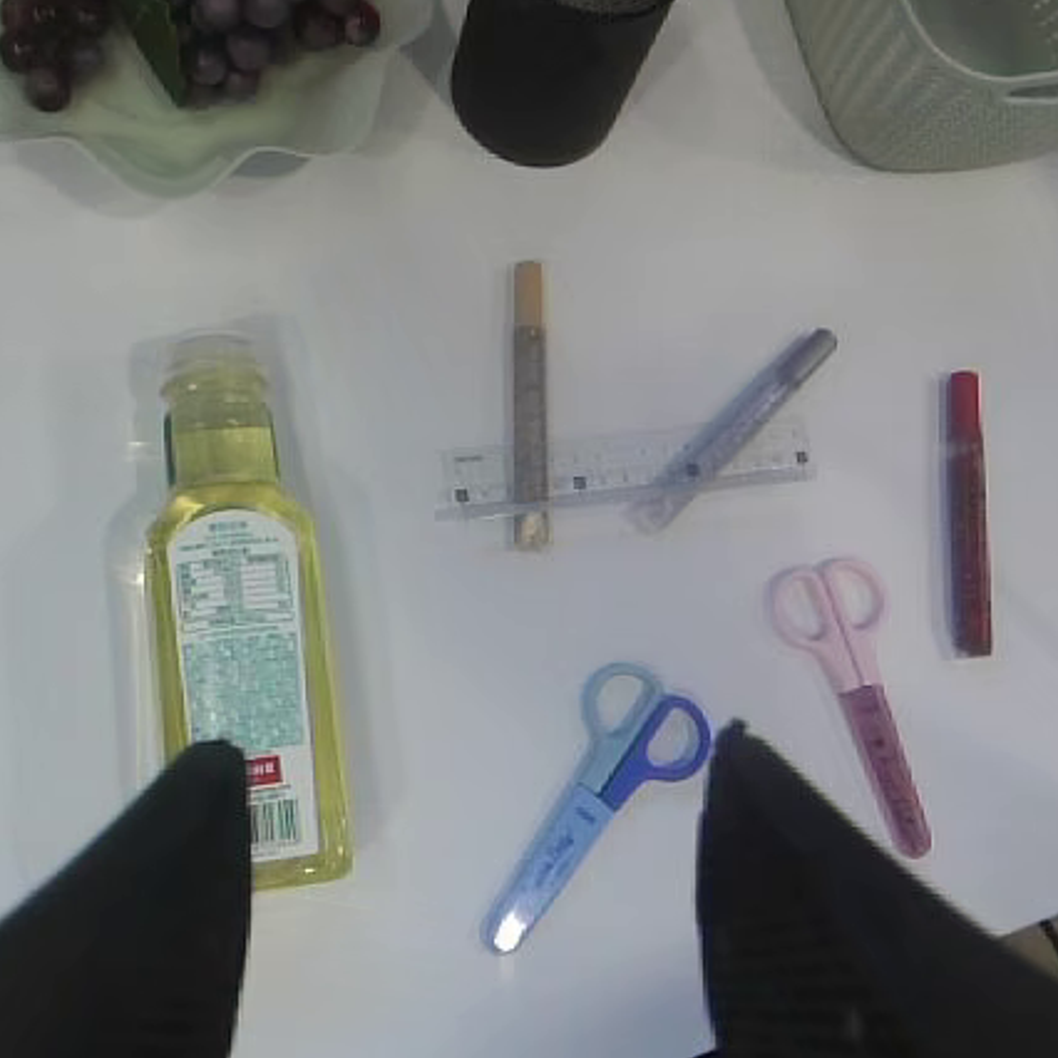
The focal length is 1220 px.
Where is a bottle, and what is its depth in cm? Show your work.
Pixel: (239, 614)
Edges: (206, 341), (266, 889)
Size in the image = sqrt((266 - 206)**2 + (889 - 341)**2) = 551 px
Actual size ~ 19.8 cm
Depth = focal length * actual size / size in the image = 1220 * 19.8 / 551 = 43.8 cm
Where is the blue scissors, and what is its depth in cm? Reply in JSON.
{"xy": [604, 781], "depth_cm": 47.4}
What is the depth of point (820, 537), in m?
0.526
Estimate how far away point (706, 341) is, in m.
0.545
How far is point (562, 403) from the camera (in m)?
0.524
